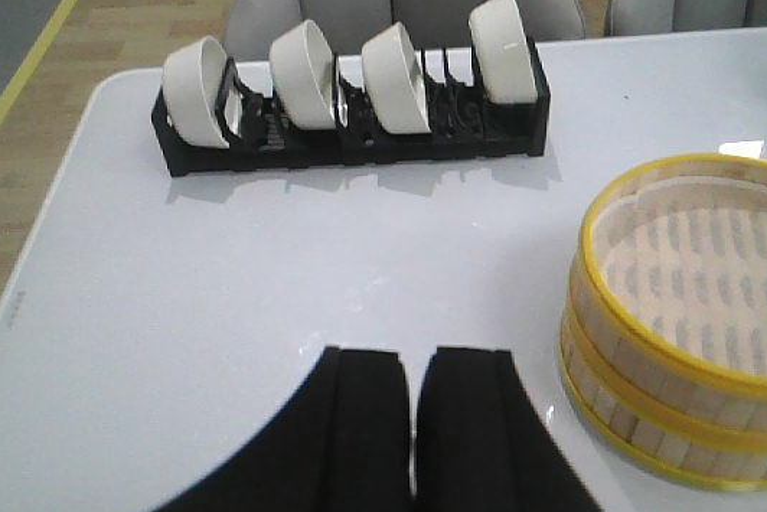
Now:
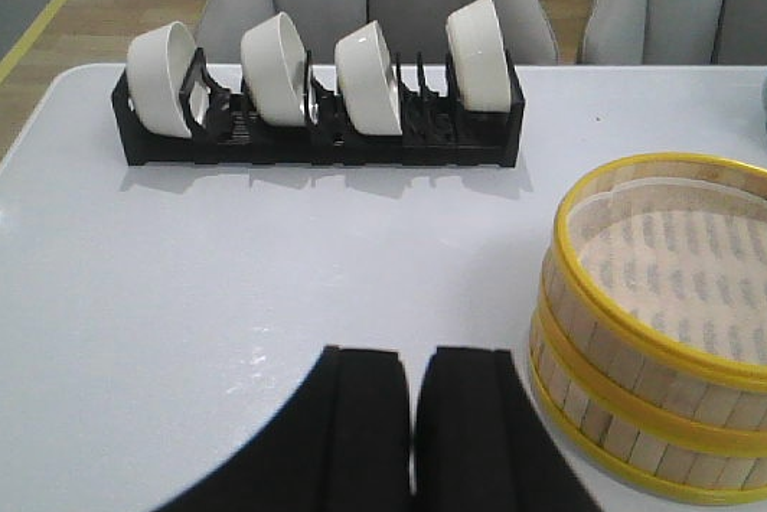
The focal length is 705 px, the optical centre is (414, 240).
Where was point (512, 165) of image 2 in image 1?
[540, 153]
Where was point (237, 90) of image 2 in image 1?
[268, 94]
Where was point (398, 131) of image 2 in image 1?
[426, 129]
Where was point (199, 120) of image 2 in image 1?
[234, 129]
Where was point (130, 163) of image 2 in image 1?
[173, 175]
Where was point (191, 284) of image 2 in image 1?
[239, 295]
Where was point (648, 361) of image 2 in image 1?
[669, 373]
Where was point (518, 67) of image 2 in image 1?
[543, 48]
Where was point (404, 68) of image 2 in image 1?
[430, 58]
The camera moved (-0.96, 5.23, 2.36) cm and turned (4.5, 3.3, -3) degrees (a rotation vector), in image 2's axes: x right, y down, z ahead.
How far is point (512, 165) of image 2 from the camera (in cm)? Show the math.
In image 1: (540, 153)
Lens distortion: small
Corrected for the turn = (540, 153) rotated by (-4.5, -3.3, 3) degrees = (501, 215)
Shift in y = 215 - 165 = 50 px
Pixels from centre = 215 - 240 = -25 px
Depth = (focal length * move down - pixels from centre * move ahead) / shift = (705 * 5.23 - (-25) * 2.36) / 50 = (3687.15 - (-59)) / 50 = 3746.15 / 50 = 74.9 cm
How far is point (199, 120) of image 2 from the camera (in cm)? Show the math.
In image 1: (234, 129)
Lens distortion: small
Corrected for the turn = (234, 129) rotated by (-4.5, -3.3, 3) degrees = (197, 173)
Shift in y = 173 - 120 = 53 px
Pixels from centre = 173 - 240 = -67 px
Depth = (focal length * move down - pixels from centre * move ahead) / shift = (705 * 5.23 - (-67) * 2.36) / 53 = (3687.15 - (-158.12)) / 53 = 3845.27 / 53 = 72.6 cm
